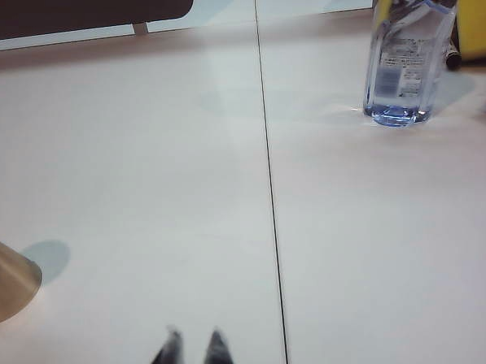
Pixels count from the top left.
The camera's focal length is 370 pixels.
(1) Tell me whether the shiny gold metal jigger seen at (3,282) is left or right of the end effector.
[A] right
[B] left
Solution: B
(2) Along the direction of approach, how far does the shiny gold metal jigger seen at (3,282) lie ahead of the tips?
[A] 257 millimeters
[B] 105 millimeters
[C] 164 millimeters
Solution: B
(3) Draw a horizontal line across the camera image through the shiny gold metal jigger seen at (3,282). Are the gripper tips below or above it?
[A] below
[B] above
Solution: A
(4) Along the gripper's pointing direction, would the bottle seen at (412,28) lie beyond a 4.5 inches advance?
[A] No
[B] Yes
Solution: B
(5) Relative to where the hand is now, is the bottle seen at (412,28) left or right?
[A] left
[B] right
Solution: B
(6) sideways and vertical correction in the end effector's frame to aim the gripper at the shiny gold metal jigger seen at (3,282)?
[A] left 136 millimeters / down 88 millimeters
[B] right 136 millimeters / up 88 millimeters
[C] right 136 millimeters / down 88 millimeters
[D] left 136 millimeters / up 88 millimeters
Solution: A
